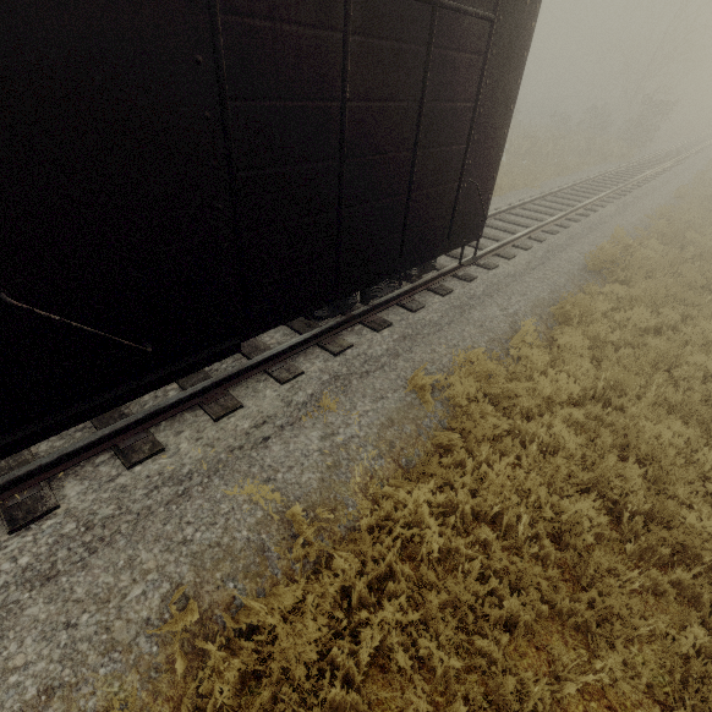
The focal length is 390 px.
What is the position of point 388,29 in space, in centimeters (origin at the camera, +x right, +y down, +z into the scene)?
(32, -319, 389)

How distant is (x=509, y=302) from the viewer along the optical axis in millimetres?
8334

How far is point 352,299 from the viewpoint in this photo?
20.6 ft

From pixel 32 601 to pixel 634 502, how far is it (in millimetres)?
6149

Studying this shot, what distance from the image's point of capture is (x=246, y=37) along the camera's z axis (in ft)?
9.70

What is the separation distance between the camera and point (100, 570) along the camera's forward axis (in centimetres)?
343

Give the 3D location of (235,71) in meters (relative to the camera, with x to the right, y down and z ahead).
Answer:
(-0.92, -2.15, 3.00)

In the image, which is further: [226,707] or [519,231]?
[519,231]

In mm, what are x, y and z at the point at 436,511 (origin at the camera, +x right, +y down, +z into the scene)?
(914, 1795, 4462)

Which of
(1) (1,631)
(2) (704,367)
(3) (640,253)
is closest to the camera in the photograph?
(1) (1,631)

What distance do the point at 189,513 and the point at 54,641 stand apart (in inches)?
51.6

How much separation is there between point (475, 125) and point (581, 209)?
35.9 feet

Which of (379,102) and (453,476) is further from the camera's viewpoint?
(453,476)

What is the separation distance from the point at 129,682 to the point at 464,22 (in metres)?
7.27

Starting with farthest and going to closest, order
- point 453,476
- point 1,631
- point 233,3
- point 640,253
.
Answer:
point 640,253 → point 453,476 → point 1,631 → point 233,3

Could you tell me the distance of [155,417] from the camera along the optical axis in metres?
4.65

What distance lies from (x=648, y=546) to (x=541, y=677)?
7.08 feet

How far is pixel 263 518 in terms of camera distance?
13.1 ft

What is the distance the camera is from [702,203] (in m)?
17.5

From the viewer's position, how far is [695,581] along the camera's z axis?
4.03 meters

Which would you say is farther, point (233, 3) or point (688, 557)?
point (688, 557)

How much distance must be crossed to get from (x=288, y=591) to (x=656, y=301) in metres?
9.81

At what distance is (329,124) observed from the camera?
3850 millimetres
